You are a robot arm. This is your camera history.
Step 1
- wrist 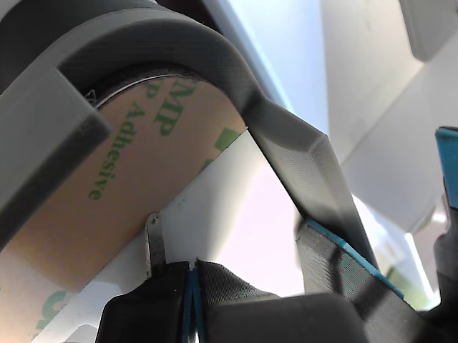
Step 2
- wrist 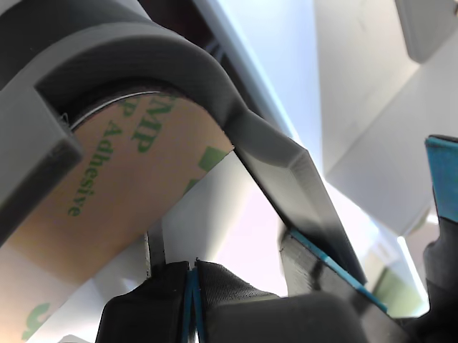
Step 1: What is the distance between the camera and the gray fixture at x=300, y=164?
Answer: Roughly 5in from the viewpoint.
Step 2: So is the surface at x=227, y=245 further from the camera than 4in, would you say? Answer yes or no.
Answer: Yes.
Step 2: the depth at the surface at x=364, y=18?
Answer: I'd estimate 11in.
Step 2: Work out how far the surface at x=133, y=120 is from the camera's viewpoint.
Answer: Around 4in.
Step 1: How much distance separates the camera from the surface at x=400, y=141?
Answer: 13in.
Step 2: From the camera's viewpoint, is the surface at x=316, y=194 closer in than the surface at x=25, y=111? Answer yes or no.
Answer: No.
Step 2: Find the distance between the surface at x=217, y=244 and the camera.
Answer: I'd estimate 5in.
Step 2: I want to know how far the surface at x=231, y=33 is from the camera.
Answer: The camera is 9in from the surface at x=231, y=33.
